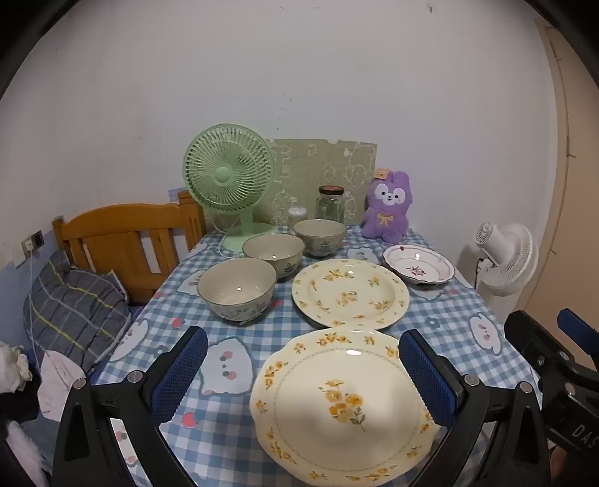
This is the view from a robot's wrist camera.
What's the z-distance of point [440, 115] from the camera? 55.2 cm
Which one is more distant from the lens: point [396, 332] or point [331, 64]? point [331, 64]
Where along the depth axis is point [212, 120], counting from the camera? 56.8 cm
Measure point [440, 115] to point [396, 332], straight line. 71.2 cm
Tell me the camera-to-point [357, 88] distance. 53.1 cm
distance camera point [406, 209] 61.5 cm
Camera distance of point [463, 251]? 79.5 cm
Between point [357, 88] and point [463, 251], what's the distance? 74.4 cm
